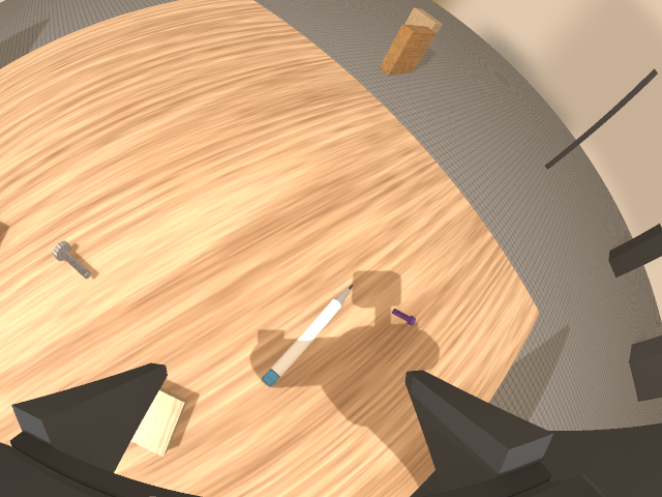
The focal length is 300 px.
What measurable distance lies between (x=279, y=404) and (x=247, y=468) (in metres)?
0.064

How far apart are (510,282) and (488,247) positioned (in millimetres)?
59

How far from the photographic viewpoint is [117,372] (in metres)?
0.186

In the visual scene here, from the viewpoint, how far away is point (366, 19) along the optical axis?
2032 mm

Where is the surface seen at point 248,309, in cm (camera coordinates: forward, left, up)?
(24.7, 7.0, -5.2)

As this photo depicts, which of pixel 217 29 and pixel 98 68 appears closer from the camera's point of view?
pixel 98 68

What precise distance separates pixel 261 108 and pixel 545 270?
5.920ft

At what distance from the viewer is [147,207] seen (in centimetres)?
24.7

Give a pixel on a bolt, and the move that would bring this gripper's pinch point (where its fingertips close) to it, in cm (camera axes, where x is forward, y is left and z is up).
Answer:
[404,317], offset (17.7, -9.2, -1.6)

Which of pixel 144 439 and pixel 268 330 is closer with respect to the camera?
pixel 144 439

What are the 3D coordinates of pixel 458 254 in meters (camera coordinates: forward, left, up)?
(0.354, -0.160, -0.007)

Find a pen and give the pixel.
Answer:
(304, 340)

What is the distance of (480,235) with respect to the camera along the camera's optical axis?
0.383 meters

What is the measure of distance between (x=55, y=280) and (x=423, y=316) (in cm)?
36.7

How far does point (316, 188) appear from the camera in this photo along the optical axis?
318mm

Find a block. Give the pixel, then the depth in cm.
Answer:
[160, 421], 16.9 cm

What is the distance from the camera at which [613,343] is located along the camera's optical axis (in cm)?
160.9

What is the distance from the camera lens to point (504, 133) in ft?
6.376

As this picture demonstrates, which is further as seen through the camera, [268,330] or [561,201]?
[561,201]

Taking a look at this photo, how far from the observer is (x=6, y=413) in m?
0.122
